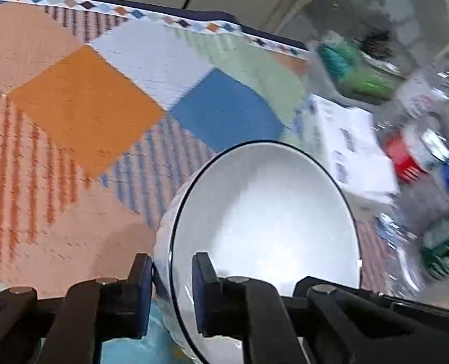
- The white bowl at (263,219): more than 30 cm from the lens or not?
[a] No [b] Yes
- [a] No
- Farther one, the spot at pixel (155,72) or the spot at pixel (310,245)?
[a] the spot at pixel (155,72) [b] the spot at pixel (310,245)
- [a] the spot at pixel (155,72)
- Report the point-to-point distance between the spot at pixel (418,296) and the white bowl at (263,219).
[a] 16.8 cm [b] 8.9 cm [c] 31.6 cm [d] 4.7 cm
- [c] 31.6 cm
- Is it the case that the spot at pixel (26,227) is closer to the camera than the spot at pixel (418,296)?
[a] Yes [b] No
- [a] Yes
